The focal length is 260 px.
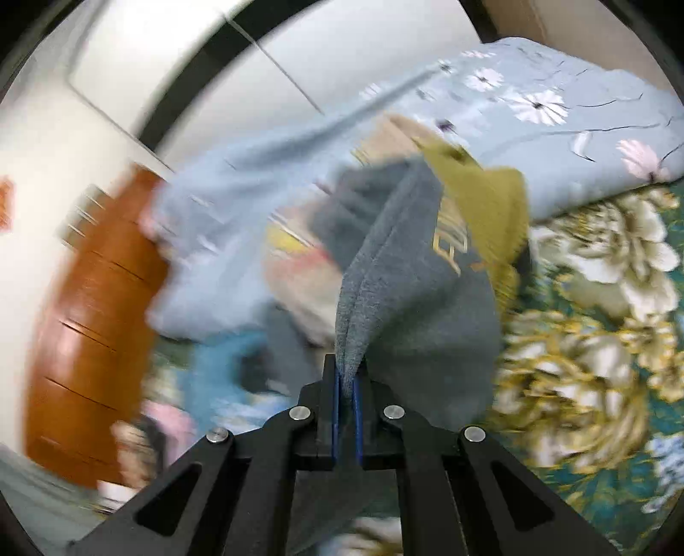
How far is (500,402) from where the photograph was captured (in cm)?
22.2

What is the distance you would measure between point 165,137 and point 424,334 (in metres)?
1.862

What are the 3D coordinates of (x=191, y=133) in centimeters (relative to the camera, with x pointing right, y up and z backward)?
(-92.7, 97.5, -121.8)

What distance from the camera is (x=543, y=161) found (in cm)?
26.0

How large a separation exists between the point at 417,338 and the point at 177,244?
1.093 metres

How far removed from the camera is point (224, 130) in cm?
126.7

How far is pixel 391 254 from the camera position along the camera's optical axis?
0.104 m

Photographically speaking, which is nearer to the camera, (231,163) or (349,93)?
(231,163)

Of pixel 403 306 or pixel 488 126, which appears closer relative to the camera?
pixel 403 306

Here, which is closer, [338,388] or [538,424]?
[338,388]

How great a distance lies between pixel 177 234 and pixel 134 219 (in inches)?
19.20

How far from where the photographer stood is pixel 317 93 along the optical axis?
1.094 metres

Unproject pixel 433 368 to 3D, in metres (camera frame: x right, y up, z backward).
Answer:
(0.042, -0.036, -0.112)

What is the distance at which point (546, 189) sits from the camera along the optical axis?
261 mm

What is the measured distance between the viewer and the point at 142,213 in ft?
3.584

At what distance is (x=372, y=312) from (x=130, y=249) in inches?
56.79

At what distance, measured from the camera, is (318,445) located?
6.4cm

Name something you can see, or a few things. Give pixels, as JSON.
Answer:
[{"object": "floral bedspread", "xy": [599, 342]}, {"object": "pale blue flowered quilt", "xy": [556, 116]}, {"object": "orange wooden cabinet", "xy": [94, 308]}]
